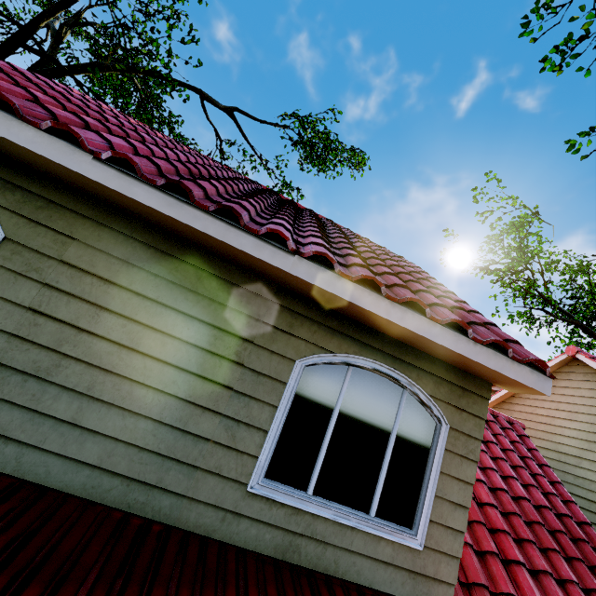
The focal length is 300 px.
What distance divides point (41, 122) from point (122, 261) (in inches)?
53.5

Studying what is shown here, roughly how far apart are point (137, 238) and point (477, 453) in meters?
4.53

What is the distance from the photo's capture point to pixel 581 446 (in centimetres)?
852

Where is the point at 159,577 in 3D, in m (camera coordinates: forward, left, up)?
(2.15, 1.00, -2.02)

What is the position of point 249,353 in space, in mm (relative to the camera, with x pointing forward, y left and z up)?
(3113, 511, -579)

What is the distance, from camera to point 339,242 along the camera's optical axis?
15.2ft

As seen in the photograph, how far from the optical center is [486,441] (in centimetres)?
704

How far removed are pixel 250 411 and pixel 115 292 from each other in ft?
5.82

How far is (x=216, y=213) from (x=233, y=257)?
461mm

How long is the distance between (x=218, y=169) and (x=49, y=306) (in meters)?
3.73

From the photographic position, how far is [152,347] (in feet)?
9.48

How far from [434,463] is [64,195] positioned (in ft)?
15.9

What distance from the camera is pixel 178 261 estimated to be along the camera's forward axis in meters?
3.13

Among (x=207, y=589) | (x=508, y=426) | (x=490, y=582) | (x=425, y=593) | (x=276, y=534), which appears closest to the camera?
(x=207, y=589)

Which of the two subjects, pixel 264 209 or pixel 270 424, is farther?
pixel 264 209

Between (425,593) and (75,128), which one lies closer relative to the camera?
(75,128)

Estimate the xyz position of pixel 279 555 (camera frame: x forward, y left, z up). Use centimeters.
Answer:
(280, 17, -242)

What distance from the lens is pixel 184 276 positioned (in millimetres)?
3105

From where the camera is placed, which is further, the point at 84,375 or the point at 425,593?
the point at 425,593

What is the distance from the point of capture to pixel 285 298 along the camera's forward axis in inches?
131

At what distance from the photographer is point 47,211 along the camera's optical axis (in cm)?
290

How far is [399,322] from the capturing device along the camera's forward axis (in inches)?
122

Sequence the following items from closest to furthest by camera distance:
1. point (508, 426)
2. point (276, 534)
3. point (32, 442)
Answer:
point (32, 442) < point (276, 534) < point (508, 426)
